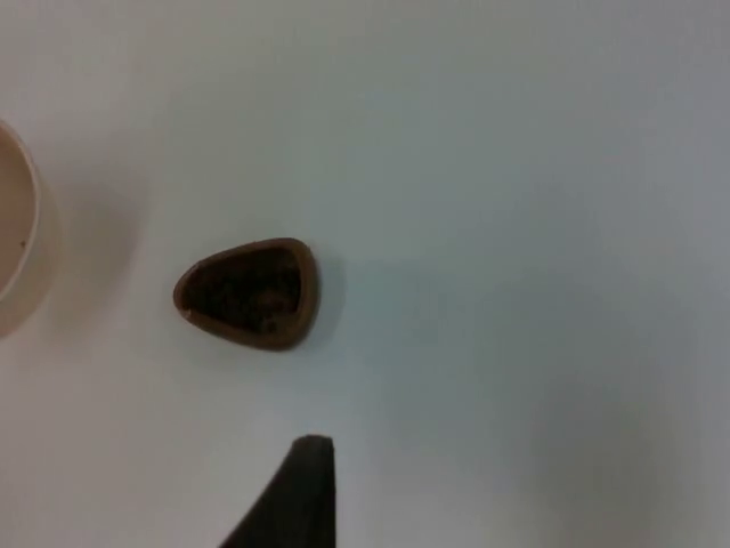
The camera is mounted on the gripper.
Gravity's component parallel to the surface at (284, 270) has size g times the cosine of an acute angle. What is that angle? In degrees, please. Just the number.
43
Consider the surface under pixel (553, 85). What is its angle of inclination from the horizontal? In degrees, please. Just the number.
0
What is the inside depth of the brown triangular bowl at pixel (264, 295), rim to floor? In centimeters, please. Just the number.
2.3
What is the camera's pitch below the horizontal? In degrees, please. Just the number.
64
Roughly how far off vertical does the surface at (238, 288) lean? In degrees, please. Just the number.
68
